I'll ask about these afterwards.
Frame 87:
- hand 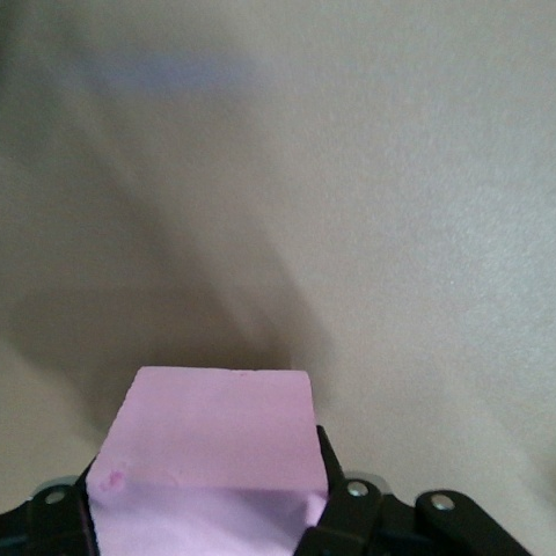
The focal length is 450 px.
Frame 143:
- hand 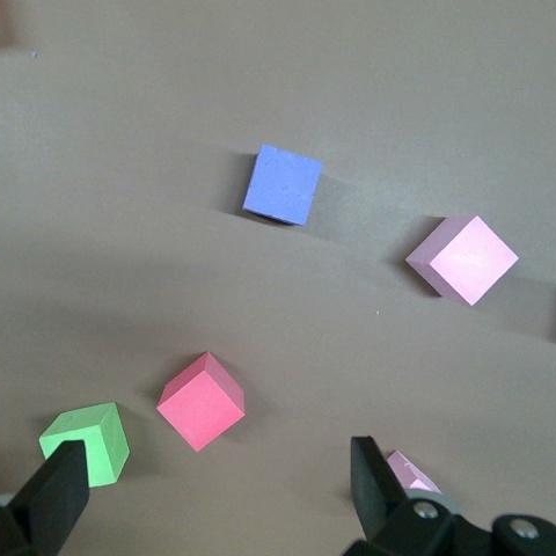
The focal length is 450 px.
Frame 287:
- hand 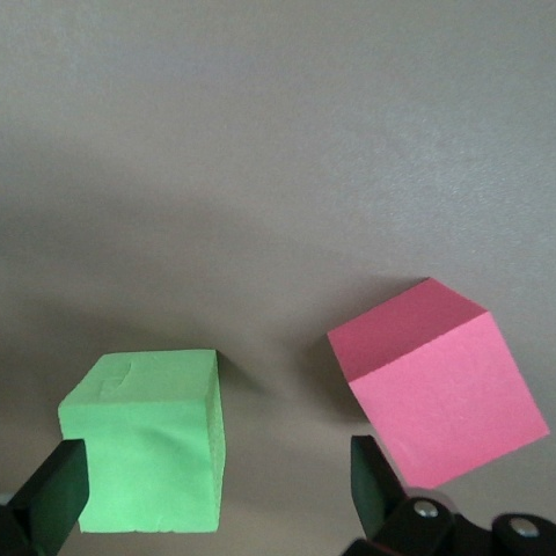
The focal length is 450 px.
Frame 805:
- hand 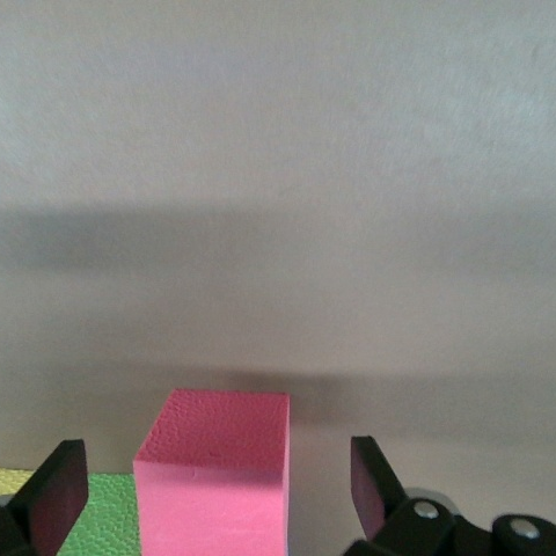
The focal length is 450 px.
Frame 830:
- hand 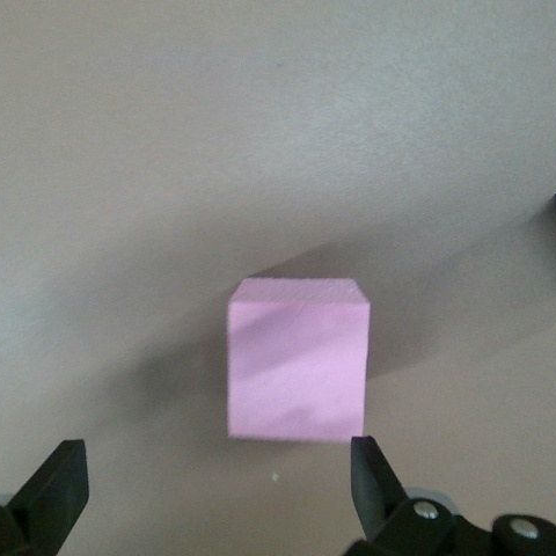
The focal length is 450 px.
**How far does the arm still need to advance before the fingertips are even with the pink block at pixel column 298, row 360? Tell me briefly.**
Around 2.5 centimetres forward.

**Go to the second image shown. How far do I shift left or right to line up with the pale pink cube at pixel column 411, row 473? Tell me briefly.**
My estimate is 17.8 centimetres right.

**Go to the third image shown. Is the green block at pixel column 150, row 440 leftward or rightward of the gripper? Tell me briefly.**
left

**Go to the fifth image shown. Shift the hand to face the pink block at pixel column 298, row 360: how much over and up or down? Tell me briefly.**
3.1 centimetres right and 2.3 centimetres up, then it's aligned.

